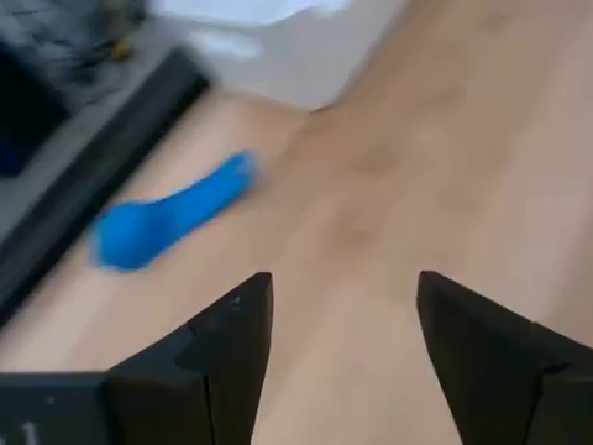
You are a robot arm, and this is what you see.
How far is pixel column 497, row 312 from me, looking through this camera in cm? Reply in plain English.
Relative to the camera, pixel column 497, row 312 sits at a depth of 7.8cm.
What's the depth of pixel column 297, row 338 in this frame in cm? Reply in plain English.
The range from the camera to pixel column 297, row 338 is 22.2cm.
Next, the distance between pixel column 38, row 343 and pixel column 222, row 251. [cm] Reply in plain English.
Measured in 3D, the distance from pixel column 38, row 343 to pixel column 222, row 251 is 14.6cm.
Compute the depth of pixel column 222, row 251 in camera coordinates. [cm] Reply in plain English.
Relative to the camera, pixel column 222, row 251 sits at a depth of 27.0cm.
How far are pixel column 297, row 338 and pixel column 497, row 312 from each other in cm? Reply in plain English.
Pixel column 297, row 338 and pixel column 497, row 312 sit about 15.6cm from each other.
